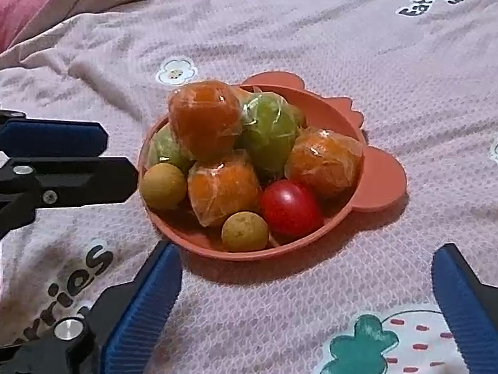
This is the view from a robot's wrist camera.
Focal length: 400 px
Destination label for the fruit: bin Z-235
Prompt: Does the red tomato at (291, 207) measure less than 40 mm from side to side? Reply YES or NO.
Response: YES

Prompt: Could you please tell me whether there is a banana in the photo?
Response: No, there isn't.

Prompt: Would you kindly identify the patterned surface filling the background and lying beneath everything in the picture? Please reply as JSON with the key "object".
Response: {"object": "pink patterned cloth"}

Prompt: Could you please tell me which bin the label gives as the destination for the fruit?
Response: The label gives bin Z-235 as the destination for the fruit.

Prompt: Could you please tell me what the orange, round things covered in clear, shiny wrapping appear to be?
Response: Plastic-wrapped orange fruits

